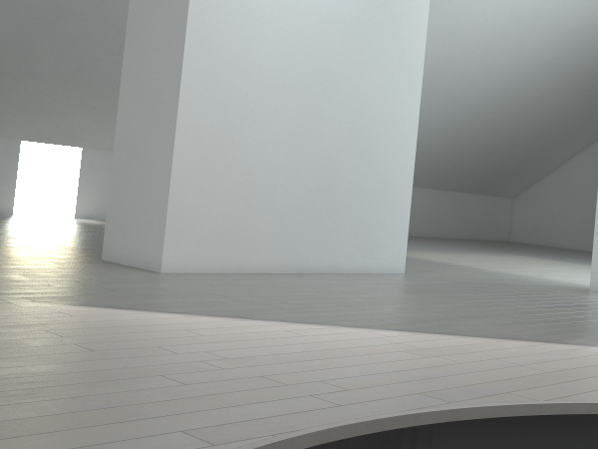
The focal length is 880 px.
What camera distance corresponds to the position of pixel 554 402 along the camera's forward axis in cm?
308

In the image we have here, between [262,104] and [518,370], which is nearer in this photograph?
[518,370]

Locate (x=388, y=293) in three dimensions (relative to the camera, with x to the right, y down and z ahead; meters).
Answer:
(0.60, 0.46, 6.02)

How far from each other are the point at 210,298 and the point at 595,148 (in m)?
14.3

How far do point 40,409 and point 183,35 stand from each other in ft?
12.8

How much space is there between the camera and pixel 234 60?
616cm

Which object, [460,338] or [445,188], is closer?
[460,338]

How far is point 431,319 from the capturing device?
16.1ft

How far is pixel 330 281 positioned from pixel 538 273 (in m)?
3.88

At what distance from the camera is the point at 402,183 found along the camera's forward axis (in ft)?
25.2

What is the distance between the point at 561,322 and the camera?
5373 mm

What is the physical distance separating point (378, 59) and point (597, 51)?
8.00 metres

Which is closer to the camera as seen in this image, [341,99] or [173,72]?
[173,72]

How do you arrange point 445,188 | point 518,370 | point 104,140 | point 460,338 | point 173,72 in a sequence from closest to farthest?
1. point 518,370
2. point 460,338
3. point 173,72
4. point 104,140
5. point 445,188

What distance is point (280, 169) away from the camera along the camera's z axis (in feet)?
21.6

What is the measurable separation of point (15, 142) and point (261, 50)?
5226mm

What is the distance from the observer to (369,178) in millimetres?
7342

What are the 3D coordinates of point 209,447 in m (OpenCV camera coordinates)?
(-0.21, 0.53, 2.17)

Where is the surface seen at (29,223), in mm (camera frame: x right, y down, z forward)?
(-2907, -19, 9544)

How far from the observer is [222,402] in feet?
8.58

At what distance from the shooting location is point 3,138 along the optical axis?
10396 mm

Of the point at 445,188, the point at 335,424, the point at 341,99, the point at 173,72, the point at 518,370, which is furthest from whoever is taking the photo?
the point at 445,188

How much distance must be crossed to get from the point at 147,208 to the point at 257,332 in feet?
7.77
